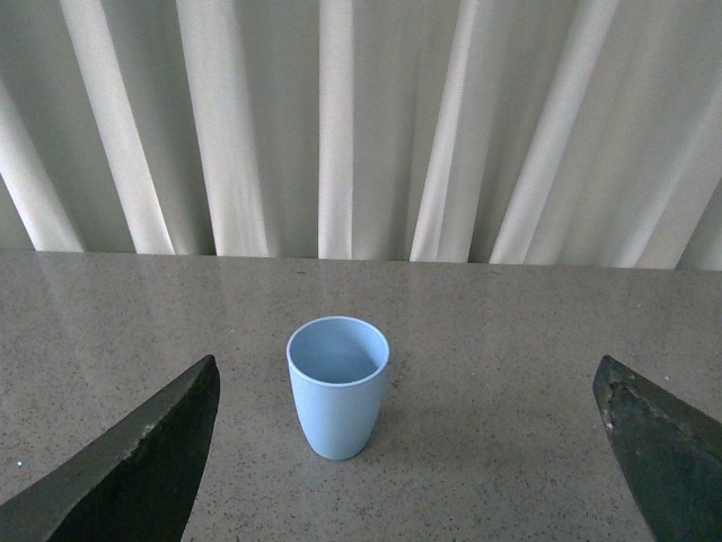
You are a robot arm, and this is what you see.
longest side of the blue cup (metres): 0.116
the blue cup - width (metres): 0.068
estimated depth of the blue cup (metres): 0.390
